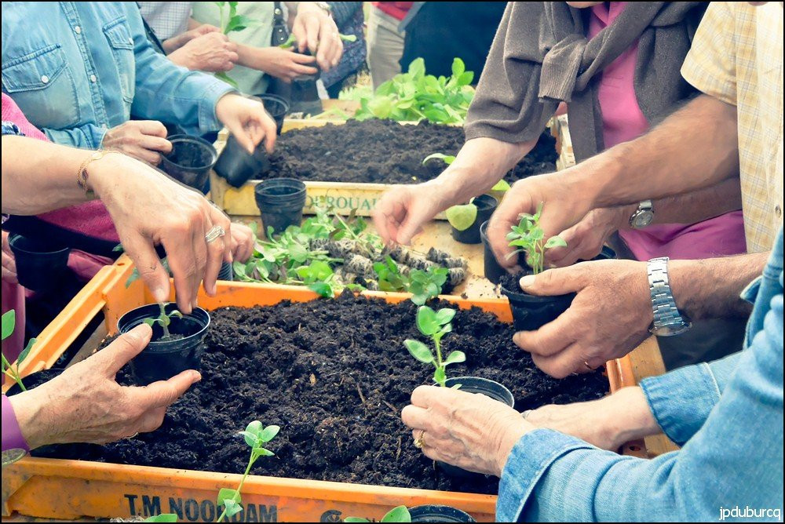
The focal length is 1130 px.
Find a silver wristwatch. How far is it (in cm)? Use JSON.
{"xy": [664, 302], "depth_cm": 94.5}
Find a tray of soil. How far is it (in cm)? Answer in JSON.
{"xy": [364, 161], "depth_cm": 153.3}
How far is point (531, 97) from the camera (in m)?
1.20
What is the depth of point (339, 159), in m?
1.55
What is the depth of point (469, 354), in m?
1.04
